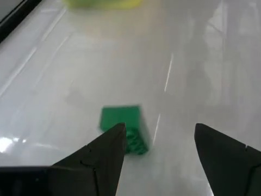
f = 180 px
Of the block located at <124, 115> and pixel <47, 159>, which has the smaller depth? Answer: The block located at <124, 115>.
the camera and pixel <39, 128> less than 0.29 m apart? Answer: Yes.
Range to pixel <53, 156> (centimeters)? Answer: 19.9 cm.
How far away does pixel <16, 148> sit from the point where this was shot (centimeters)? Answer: 21.5 cm.
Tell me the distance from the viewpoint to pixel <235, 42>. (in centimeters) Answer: 23.6 cm.
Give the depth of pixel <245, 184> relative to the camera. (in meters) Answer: 0.058 m.
